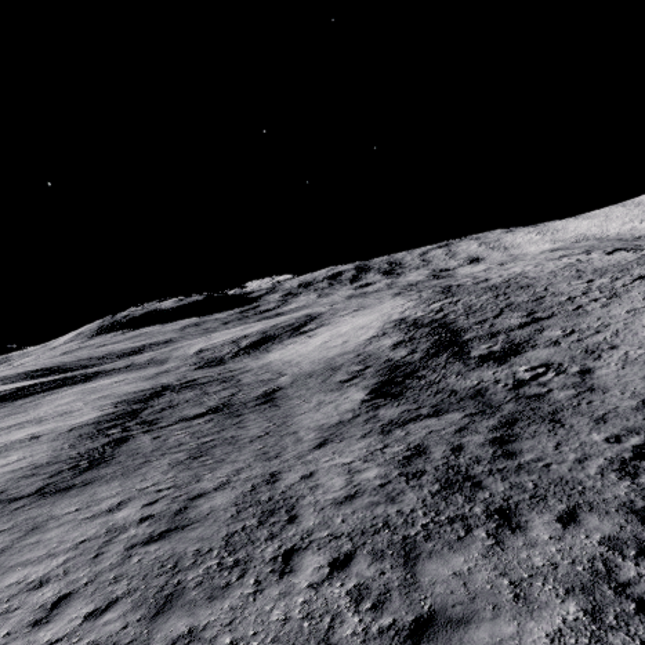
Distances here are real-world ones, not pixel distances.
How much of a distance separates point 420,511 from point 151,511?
20.9ft

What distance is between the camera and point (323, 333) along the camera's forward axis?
1563 inches

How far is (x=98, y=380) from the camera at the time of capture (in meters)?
38.1

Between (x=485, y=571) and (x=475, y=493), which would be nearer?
(x=485, y=571)

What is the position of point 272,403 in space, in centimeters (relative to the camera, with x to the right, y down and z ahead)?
(-239, 383, 2033)

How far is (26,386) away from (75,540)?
125ft

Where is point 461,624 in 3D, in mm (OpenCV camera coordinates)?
(1794, 3990, 6043)

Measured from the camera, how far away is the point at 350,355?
27.4 m

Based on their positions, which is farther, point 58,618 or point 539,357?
point 539,357

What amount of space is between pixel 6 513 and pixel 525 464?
13.9 metres

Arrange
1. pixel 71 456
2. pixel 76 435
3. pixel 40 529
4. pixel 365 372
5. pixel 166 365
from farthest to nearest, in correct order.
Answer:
pixel 166 365 → pixel 365 372 → pixel 76 435 → pixel 71 456 → pixel 40 529

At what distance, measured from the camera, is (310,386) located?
22.3 m

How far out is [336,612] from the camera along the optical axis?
21.2 feet

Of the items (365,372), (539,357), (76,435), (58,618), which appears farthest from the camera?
(365,372)

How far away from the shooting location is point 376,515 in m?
9.18

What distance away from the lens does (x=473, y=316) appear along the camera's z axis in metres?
31.0

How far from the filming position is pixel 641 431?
39.6ft

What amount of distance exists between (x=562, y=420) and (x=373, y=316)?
1093 inches

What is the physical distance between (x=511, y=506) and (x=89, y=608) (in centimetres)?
794

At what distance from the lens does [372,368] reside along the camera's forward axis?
23.7 m

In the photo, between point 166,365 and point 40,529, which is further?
point 166,365

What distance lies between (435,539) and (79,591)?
650 cm

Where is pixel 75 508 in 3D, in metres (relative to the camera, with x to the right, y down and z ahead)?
(-6.76, 5.12, 11.36)
